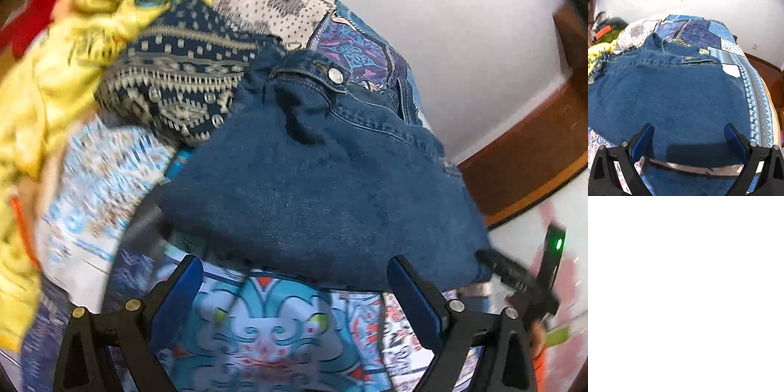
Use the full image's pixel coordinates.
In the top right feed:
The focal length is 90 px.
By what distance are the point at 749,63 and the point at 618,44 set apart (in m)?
0.703

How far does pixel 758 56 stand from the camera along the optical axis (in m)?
1.150

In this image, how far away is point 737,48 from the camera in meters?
0.397

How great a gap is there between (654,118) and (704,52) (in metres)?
0.311

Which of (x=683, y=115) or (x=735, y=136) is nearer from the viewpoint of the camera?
(x=735, y=136)

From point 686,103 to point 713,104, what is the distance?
0.142 ft

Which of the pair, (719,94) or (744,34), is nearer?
(719,94)

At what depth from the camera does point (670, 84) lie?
17.6 cm

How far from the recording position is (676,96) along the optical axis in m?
0.161

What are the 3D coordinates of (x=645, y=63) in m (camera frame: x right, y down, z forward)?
(-0.098, -0.084, 0.200)

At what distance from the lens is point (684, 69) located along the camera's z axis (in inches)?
7.78

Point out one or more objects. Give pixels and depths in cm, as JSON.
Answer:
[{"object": "blue patchwork bedspread", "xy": [759, 93], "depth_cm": 19.1}, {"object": "blue denim jacket", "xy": [668, 96], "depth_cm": 16.1}]

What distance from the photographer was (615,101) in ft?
0.495

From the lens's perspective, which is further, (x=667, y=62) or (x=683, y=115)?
(x=667, y=62)

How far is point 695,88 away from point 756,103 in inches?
6.07

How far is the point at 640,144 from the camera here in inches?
2.96

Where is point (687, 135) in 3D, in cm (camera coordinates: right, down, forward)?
(0.2, 5.0, 11.8)

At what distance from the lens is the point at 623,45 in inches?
15.48
